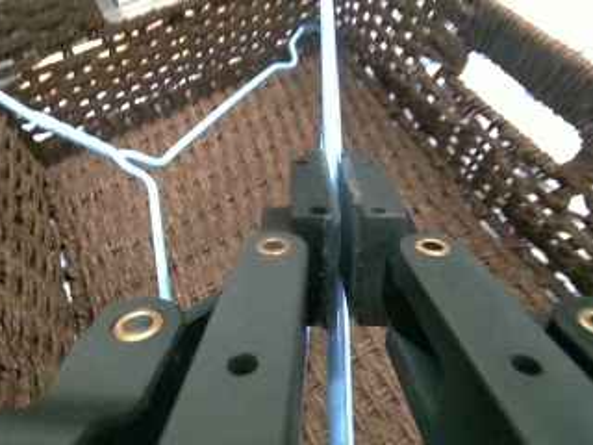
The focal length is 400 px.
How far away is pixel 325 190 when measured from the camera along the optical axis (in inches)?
3.92

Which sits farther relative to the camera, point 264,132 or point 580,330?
point 264,132

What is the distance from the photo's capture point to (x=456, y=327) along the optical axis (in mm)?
59

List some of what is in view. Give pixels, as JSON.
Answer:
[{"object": "hanger", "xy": [332, 112]}]

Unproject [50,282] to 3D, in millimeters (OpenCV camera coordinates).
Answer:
(-131, 32, 216)

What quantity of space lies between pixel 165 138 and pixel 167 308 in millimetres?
254

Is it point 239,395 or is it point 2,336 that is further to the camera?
point 2,336

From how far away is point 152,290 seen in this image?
0.239m

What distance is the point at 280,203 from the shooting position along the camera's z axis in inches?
10.48

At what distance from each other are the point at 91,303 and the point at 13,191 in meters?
0.074

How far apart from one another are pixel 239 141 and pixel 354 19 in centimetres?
12.5

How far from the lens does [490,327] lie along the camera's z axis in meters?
0.059

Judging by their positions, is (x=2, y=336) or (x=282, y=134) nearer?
(x=2, y=336)

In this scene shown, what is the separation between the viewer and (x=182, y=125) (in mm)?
303

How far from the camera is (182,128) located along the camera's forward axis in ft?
0.987

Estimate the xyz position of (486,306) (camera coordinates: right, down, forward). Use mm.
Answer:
(30, 13, 63)

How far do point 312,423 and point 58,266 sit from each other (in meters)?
0.168

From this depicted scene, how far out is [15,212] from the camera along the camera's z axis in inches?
8.23
